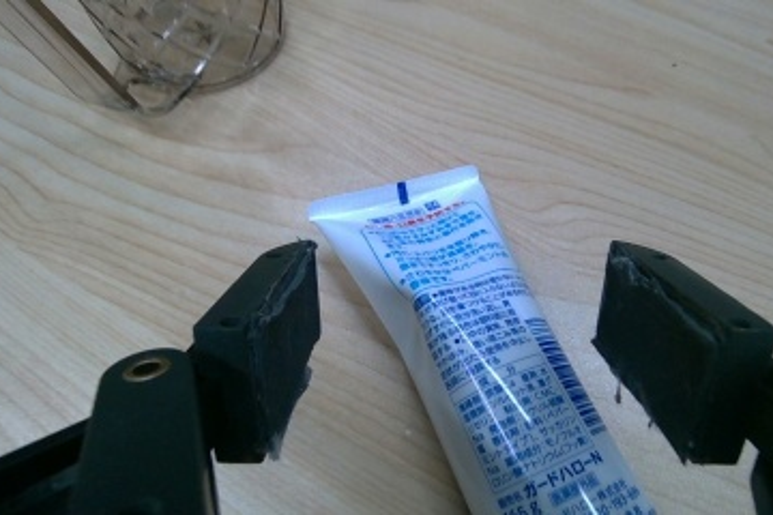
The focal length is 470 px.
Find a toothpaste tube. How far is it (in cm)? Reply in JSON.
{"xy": [411, 230], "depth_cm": 14.8}
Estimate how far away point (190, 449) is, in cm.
5.2
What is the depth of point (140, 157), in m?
0.175
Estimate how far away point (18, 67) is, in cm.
19.1
